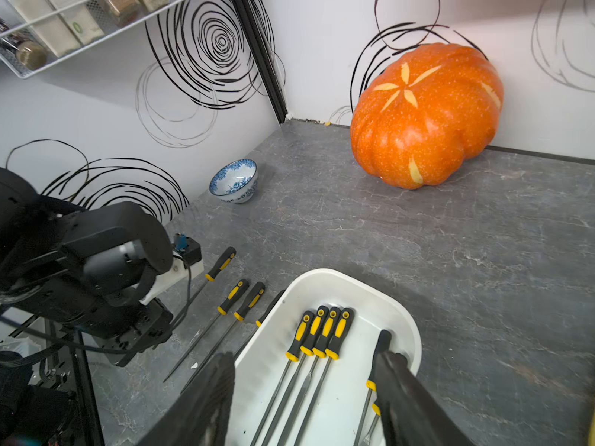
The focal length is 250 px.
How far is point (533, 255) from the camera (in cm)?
31.6
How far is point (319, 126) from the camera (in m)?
0.705
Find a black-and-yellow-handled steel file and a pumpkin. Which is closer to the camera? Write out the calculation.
Black-and-yellow-handled steel file: at (231, 251), depth ≈ 46.3 cm
Pumpkin: at (427, 113), depth ≈ 34.8 cm
Depths: 34.8 < 46.3
Answer: pumpkin
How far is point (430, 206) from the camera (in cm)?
41.4
